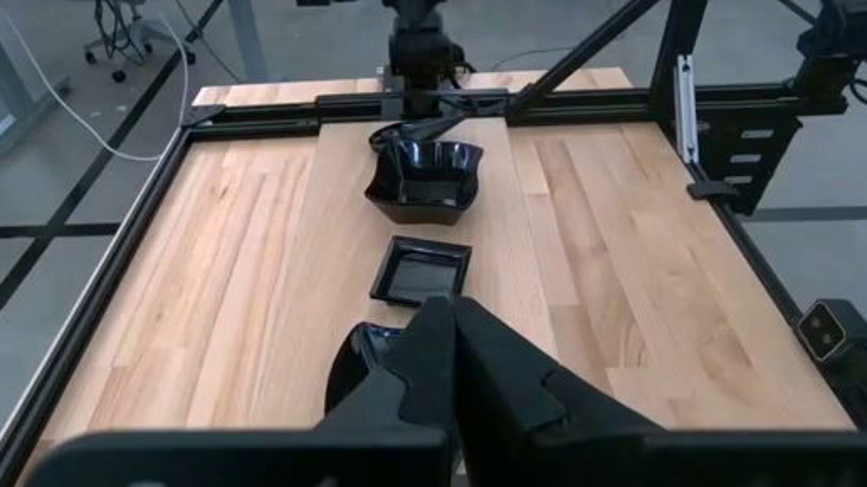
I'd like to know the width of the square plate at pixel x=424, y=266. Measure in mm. about 59 millimetres
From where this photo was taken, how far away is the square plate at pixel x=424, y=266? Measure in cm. about 39.8 centimetres
